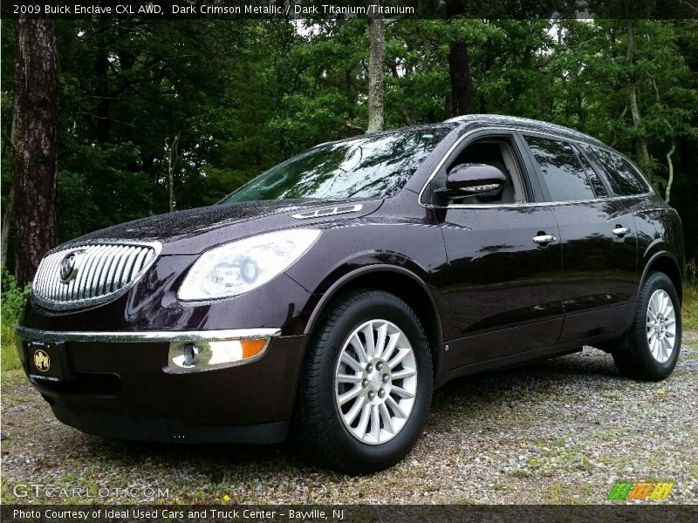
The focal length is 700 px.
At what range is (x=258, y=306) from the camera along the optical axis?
9.50 ft

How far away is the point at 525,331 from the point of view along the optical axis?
14.1ft

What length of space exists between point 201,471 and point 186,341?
0.84 m

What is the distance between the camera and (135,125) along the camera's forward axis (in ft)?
81.9

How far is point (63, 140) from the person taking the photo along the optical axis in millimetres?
19438

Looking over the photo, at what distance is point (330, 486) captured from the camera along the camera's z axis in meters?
3.13

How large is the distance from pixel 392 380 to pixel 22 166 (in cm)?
877

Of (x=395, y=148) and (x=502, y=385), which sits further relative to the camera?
(x=502, y=385)

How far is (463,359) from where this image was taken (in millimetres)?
3914

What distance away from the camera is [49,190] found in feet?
34.2

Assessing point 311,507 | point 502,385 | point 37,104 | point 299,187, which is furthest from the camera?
point 37,104

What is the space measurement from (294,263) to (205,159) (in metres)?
27.9

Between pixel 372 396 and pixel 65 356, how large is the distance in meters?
1.40

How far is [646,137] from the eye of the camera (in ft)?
67.9

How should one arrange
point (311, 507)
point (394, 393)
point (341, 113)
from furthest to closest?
point (341, 113), point (394, 393), point (311, 507)

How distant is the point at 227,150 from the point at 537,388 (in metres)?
24.6

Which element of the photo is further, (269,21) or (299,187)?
(269,21)

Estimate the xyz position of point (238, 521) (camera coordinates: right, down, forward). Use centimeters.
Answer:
(-44, 103, 277)

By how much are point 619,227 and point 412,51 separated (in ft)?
48.4

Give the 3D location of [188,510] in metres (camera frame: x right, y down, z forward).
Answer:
(-0.66, 1.02, 2.86)

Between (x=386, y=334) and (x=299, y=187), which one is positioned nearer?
(x=386, y=334)

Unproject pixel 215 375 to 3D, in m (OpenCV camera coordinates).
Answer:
(-0.55, 0.47, 2.85)

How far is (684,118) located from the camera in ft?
71.2
